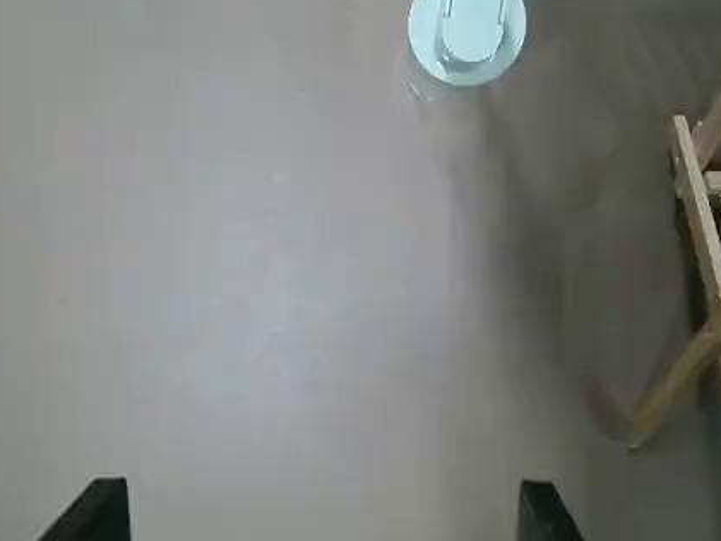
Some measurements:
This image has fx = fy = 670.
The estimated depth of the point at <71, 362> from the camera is 63.2 centimeters.
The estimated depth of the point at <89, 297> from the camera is 61.7 centimeters.
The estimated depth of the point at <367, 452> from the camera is 64.0 centimeters.
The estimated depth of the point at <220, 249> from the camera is 60.2 centimeters.
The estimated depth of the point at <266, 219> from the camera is 59.4 centimeters.
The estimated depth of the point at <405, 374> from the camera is 62.2 centimeters.
